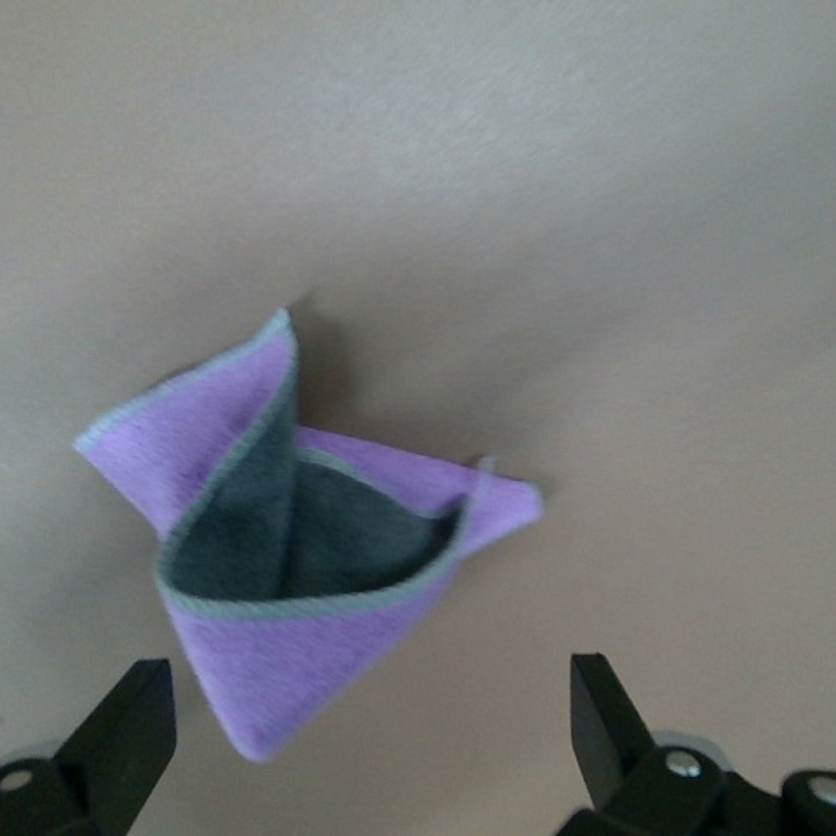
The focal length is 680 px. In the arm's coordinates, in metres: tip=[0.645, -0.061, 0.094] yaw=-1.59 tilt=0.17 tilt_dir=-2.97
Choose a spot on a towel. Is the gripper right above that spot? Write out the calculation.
Towel: at (309, 540)
Where the gripper would land: (378, 587)
Offset right in the picture ≈ -0.027 m
Offset up in the picture ≈ -0.011 m (measured in the arm's xy plane; from this camera angle, the point appears above the landing spot)
Picture right, in the arm's axes = (cos(yaw), sin(yaw)) = (cos(-1.59), sin(-1.59)) = (-0.019, -1.000)
Picture up, in the arm's axes = (-sin(yaw), cos(yaw)) = (1.000, -0.019)
Move = offset right · picture right + offset up · picture up = -0.027 · (-0.019, -1.000) + (-0.011) · (1.000, -0.019) = (-0.010, 0.027) m
New position = tip + move = (0.645, -0.061) + (-0.010, 0.027) = (0.635, -0.034) m
Length of the move = √((-0.010)² + 0.027²) = 0.029 m
Lined up (within 0.02 m)? 0.029 ≥ 0.02, so no
